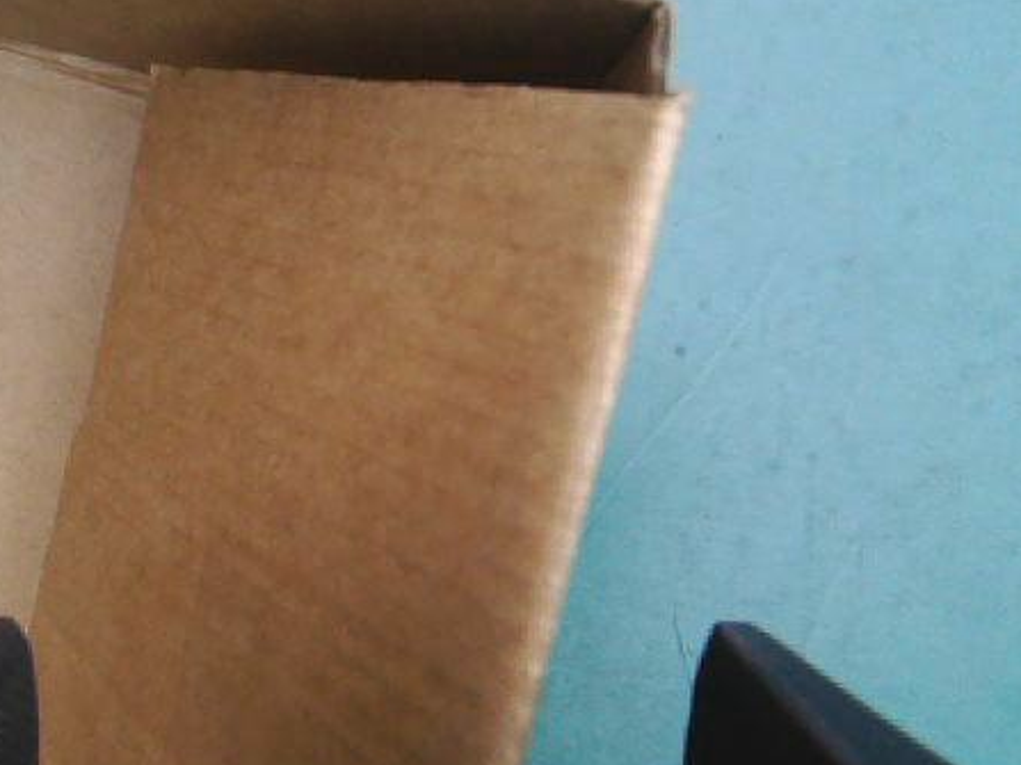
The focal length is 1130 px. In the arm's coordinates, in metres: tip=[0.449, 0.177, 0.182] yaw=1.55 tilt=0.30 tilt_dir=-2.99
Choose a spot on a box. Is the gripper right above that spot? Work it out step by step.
Box: at (145, 284)
Going straight down, the gripper lands at: (359, 700)
Error right in the image ≈ -0.040 m
Error up in the image ≈ 0.047 m
Image right, in the arm's axes = (cos(yaw), sin(yaw)) = (cos(1.55), sin(1.55)) = (0.021, 1.000)
Image up, in the arm's axes = (-sin(yaw), cos(yaw)) = (-1.000, 0.021)
Move = error right × image right + error up × image up = -0.040 × (0.021, 1.000) + 0.047 × (-1.000, 0.021) = (-0.048, -0.039) m
Goal = tip + move = (0.449, 0.177) + (-0.048, -0.039) = (0.401, 0.138) m
Length of the move = √((-0.048)² + (-0.039)²) = 0.062 m
Lined up (within 0.02 m)? 0.062 ≥ 0.02, so no
